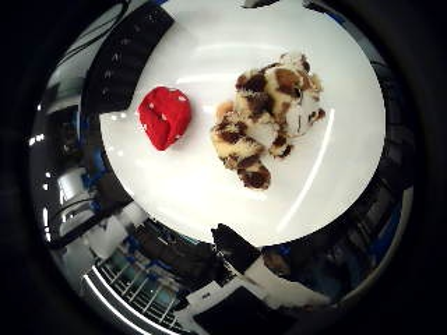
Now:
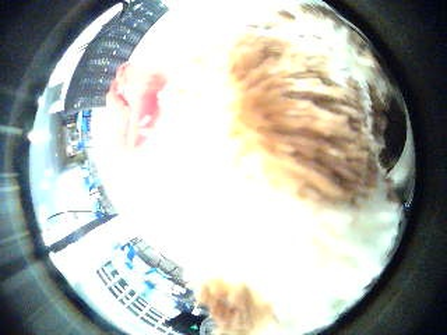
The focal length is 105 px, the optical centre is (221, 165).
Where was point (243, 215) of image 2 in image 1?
[235, 186]
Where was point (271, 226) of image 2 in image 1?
[252, 193]
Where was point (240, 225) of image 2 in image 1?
[234, 193]
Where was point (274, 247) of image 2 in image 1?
[256, 210]
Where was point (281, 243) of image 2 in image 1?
[260, 207]
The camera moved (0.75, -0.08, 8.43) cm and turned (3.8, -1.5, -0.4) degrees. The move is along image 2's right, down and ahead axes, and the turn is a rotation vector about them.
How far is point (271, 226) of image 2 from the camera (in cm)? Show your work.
In image 1: (252, 193)
Lens distortion: too large to triangulate
Depth by eye ≈ 9.7 cm
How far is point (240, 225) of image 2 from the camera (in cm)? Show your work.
In image 1: (234, 193)
Lens distortion: too large to triangulate
Depth by eye ≈ 10.8 cm
